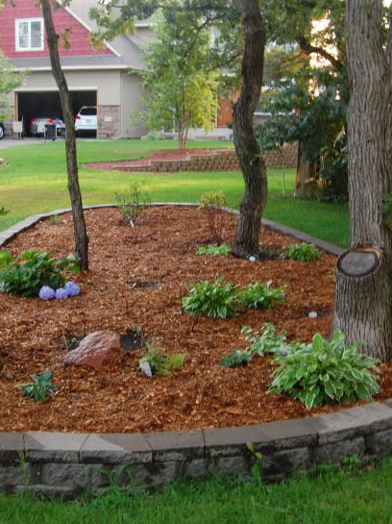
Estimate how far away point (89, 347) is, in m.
4.617
